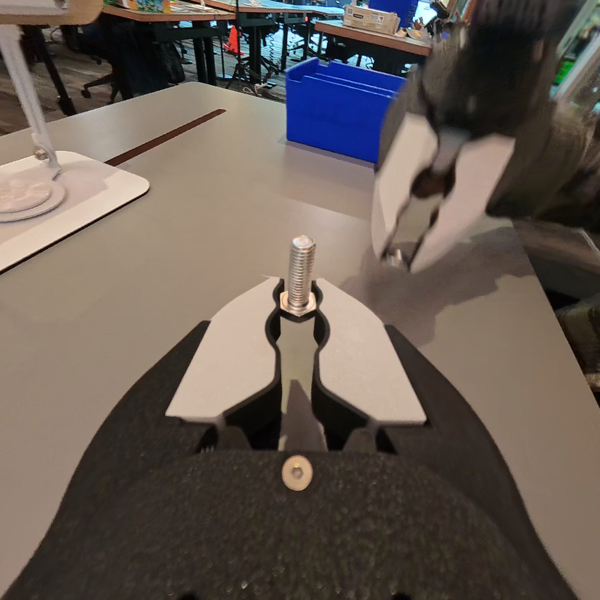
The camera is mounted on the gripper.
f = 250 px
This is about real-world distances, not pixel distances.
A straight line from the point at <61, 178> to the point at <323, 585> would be 0.45 meters long.
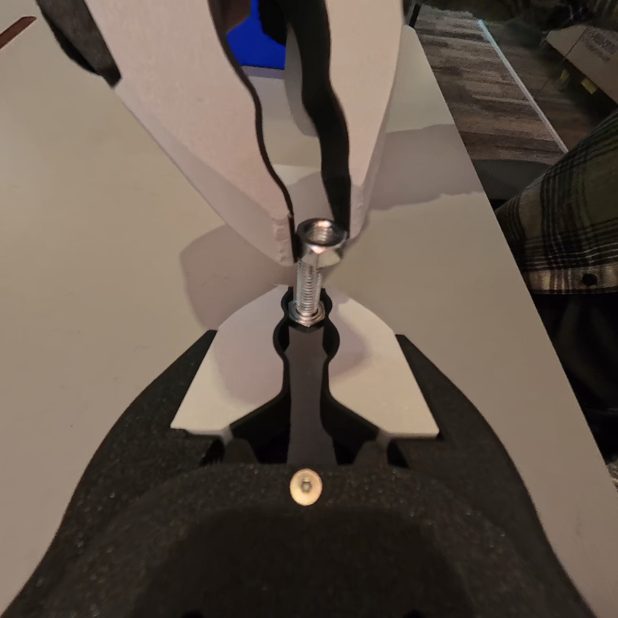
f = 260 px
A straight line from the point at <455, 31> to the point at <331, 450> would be 3.93 meters long.
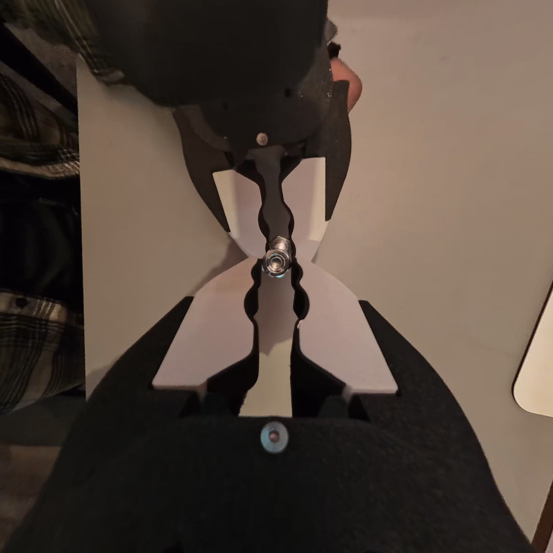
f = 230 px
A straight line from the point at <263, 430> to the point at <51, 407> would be 0.47 meters long.
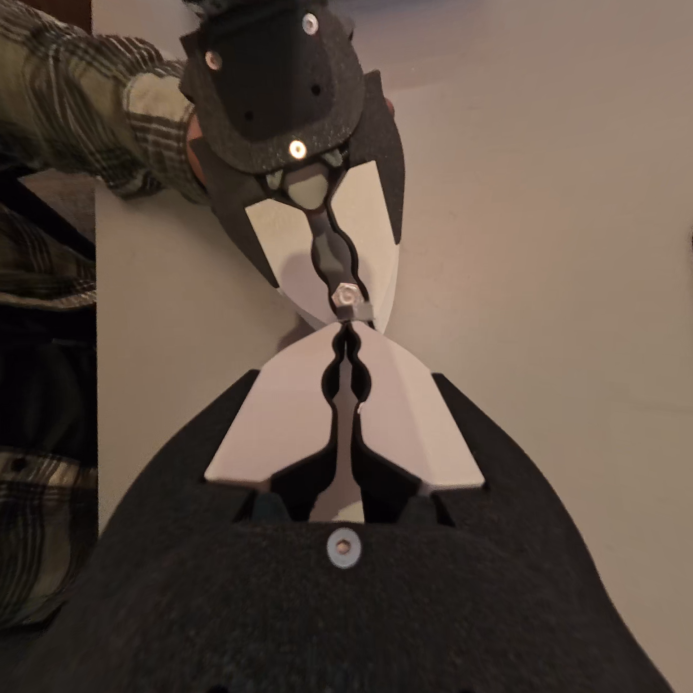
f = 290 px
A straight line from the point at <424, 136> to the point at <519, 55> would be 0.12 meters long.
